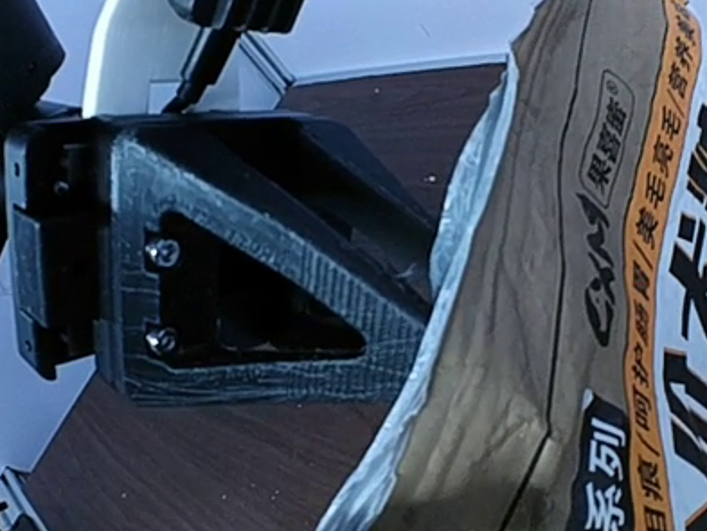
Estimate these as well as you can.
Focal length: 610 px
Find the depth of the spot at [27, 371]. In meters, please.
about 0.733 m
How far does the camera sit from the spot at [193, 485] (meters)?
about 0.532 m
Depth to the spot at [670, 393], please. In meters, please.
about 0.148 m
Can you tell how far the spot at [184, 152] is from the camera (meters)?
about 0.121 m
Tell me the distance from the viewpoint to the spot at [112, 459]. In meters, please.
about 0.615 m
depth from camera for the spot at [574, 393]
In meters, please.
about 0.120 m
